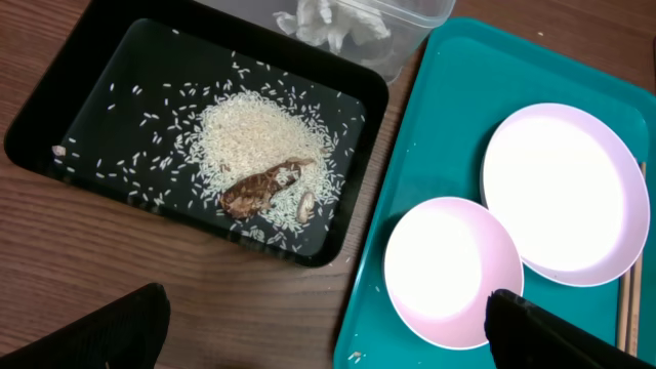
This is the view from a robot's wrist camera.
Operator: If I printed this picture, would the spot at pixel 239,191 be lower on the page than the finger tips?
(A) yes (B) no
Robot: (B)
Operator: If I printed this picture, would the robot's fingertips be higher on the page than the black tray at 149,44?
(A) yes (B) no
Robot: (B)
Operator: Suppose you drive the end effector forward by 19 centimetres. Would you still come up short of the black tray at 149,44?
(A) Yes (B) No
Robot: (A)
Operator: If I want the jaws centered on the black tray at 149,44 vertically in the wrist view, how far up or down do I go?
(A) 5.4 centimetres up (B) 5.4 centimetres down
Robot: (A)
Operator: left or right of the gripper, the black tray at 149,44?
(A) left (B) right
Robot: (A)
